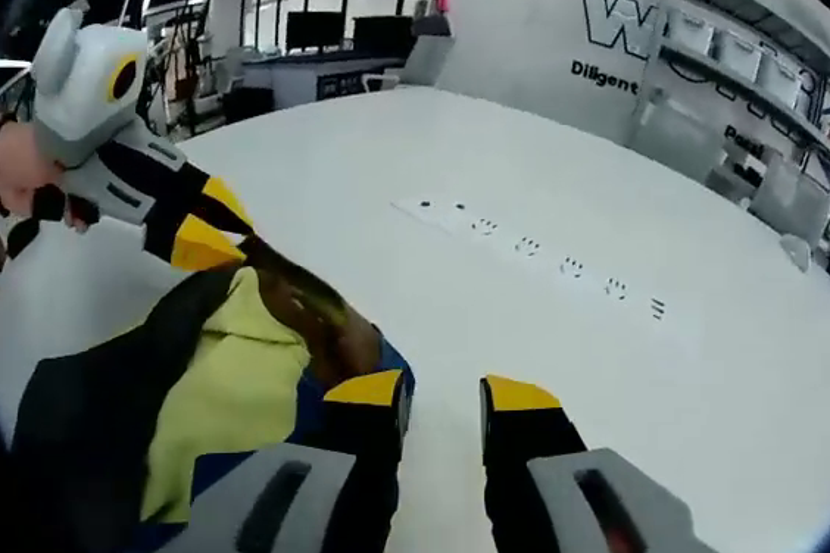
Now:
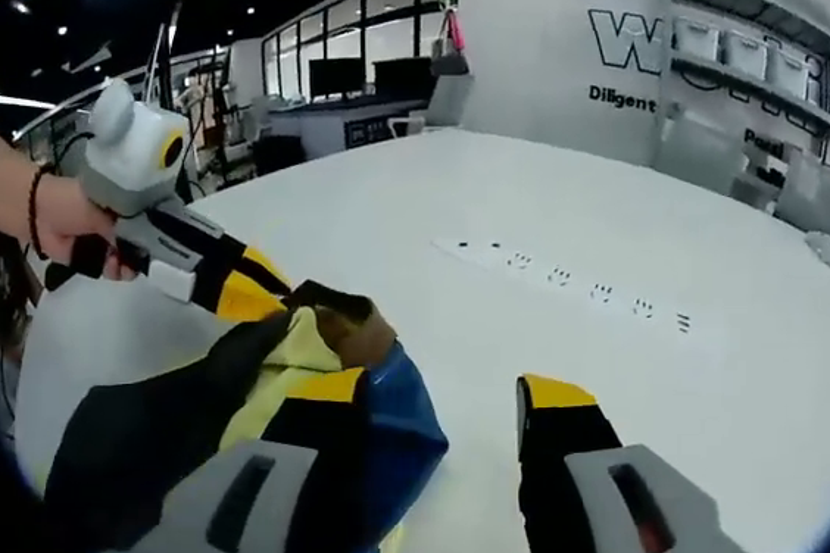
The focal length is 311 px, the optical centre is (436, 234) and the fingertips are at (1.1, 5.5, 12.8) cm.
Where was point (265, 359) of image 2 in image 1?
[204, 324]
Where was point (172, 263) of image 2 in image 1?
[121, 217]
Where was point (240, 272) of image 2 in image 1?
[196, 216]
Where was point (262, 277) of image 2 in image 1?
[220, 217]
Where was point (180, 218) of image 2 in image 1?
[137, 149]
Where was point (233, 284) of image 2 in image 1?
[186, 233]
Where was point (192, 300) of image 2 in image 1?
[145, 249]
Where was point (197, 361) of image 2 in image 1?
[138, 326]
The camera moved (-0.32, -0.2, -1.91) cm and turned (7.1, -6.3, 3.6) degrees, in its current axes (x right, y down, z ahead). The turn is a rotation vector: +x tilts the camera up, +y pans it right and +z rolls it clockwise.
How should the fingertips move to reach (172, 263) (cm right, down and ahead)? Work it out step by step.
Match in image 1: (121, 217)
Lens distortion: too large to triangulate
Depth by eye ≈ 13.4 cm
Right of the camera ≈ -15.5 cm
Down from the camera ≈ 1.7 cm
Offset = (right, down, depth) − fingertips = (-15.5, 1.7, 13.4) − (1.1, 5.5, 12.8) = (-16.6, -3.8, 0.6) cm
Would the fingertips close on that exact spot? no
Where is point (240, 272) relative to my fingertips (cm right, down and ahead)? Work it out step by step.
Match in image 1: (196, 216)
Lens distortion: too large to triangulate
Depth by eye ≈ 18.4 cm
Right of the camera ≈ -13.6 cm
Down from the camera ≈ 2.6 cm
Offset = (right, down, depth) − fingertips = (-13.6, 2.6, 18.4) − (1.1, 5.5, 12.8) = (-14.7, -2.9, 5.6) cm
Would the fingertips close on that exact spot? no
